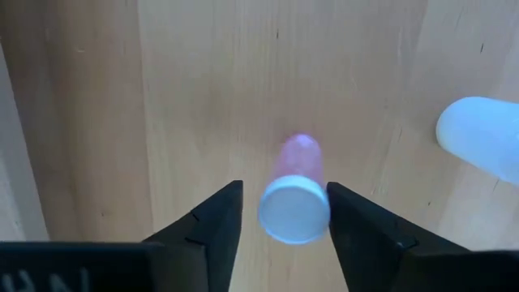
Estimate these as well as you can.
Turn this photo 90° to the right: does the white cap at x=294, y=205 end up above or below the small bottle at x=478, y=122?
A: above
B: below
A

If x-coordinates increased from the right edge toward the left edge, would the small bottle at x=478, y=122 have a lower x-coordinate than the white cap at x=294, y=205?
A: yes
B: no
A

